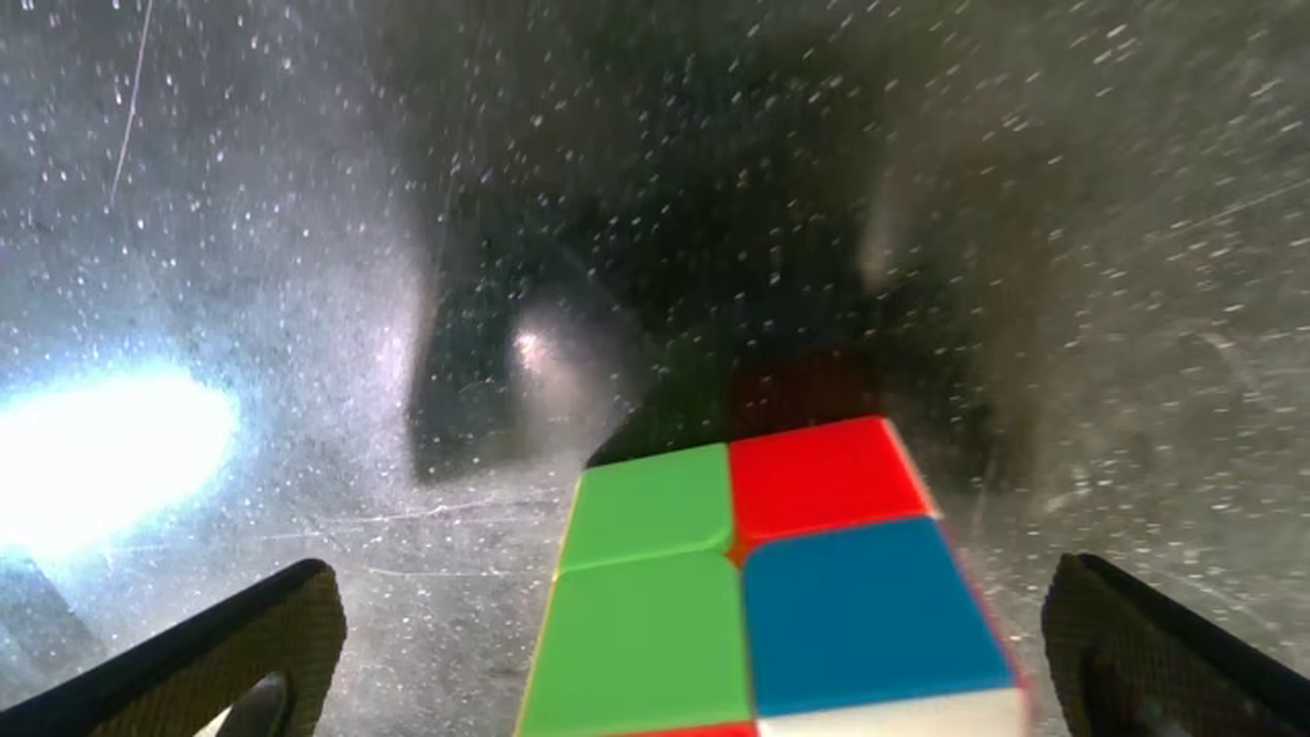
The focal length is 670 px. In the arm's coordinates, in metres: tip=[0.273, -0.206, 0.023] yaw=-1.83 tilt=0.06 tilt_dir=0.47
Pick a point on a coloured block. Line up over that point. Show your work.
Coloured block: pixel (866, 625)
Where the gripper would land: (659, 506)
Gap right in the picture ≈ 0.023 m
Gap up in the picture ≈ 0.018 m, after correcting for the viewing angle (in raw pixels, the point is below the landing spot)
Picture right, in the arm's axes = (cos(yaw), sin(yaw)) = (cos(-1.83), sin(-1.83)) = (-0.256, -0.967)
Picture up, in the arm's axes = (-sin(yaw), cos(yaw)) = (0.967, -0.256)
Move = gap right * picture right + gap up * picture up = 0.023 * (-0.256, -0.967) + 0.018 * (0.967, -0.256) = (0.012, -0.027) m
Target = tip + move = (0.273, -0.206) + (0.012, -0.027) = (0.285, -0.233) m
Length of the move = sqrt(0.012^2 + (-0.027)^2) = 0.030 m
Already lined up (within 0.02 m)? 0.030 >= 0.02, so no
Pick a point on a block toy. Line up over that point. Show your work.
Block toy: pixel (766, 611)
Where the gripper would land: (659, 506)
Gap right in the picture ≈ 0.014 m
Gap up in the picture ≈ 0.015 m, after correcting for the viewing angle (in raw pixels, the point is below the landing spot)
Picture right, in the arm's axes = (cos(yaw), sin(yaw)) = (cos(-1.83), sin(-1.83)) = (-0.256, -0.967)
Picture up, in the arm's axes = (-sin(yaw), cos(yaw)) = (0.967, -0.256)
Move = gap right * picture right + gap up * picture up = 0.014 * (-0.256, -0.967) + 0.015 * (0.967, -0.256) = (0.011, -0.017) m
Target = tip + move = (0.273, -0.206) + (0.011, -0.017) = (0.284, -0.223) m
Length of the move = sqrt(0.011^2 + (-0.017)^2) = 0.02025 m
Already lined up (within 0.02 m)? 0.02025 >= 0.02, so no
